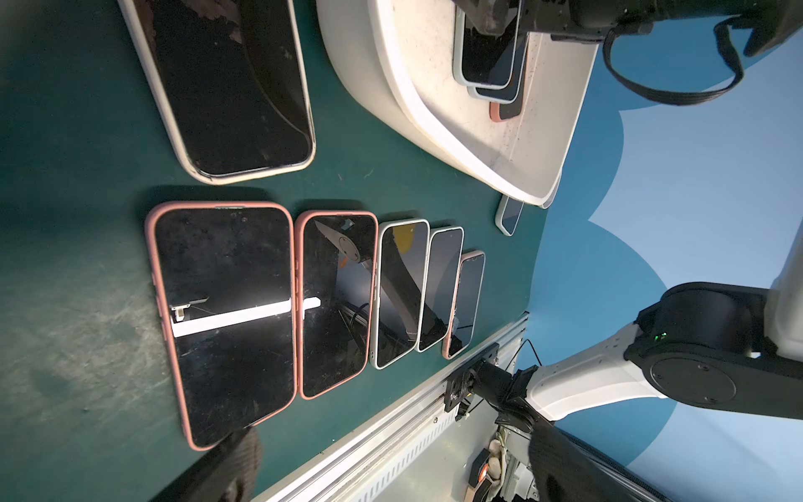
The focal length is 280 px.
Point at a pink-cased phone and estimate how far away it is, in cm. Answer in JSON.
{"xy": [168, 206], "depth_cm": 13.7}
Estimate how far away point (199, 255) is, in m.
0.15
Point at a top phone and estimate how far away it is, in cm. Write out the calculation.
Position in the image: (218, 53)
Endpoints: (154, 95), (303, 67)
Apparent size = sqrt((303 - 154)^2 + (95 - 67)^2) = 152 px
Actual size: about 7.6 cm
Depth = focal length * actual size / apparent size = 280 * 7.6 / 152 = 14.0 cm
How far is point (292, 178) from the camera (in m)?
0.19
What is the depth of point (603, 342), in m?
0.34
